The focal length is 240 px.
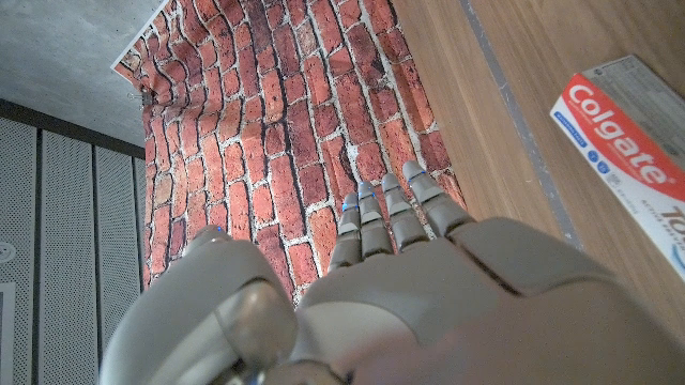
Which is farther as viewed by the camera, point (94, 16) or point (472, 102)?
point (94, 16)

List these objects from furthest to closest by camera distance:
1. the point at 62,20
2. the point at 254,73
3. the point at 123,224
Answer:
the point at 123,224 → the point at 62,20 → the point at 254,73

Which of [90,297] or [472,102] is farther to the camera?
[90,297]

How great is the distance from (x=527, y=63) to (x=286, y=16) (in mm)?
745

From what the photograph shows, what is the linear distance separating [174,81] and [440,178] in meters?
0.92

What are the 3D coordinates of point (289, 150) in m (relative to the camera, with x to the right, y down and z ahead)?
(-0.116, -0.109, 0.577)

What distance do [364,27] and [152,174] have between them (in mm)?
754

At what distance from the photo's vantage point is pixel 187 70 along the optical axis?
0.83 metres

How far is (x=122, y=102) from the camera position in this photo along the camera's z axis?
1.15m

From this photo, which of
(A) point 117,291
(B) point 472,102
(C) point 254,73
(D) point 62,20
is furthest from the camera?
(A) point 117,291

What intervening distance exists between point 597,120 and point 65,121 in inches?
72.89

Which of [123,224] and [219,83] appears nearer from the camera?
[219,83]

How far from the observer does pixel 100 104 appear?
1.13 metres

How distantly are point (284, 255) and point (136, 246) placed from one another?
1246mm

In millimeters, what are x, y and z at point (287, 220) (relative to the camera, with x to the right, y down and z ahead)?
(-114, 46, 542)

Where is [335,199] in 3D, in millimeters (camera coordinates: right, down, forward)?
(-4, 1, 525)

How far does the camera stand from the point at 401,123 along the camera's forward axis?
543mm

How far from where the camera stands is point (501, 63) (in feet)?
0.83

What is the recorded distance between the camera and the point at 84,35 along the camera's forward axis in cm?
85.3

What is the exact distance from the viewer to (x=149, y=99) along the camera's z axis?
83.1 centimetres

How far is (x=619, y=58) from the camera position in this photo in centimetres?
14.2

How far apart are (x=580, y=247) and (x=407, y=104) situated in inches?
16.46

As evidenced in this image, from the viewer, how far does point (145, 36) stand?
2.807 ft
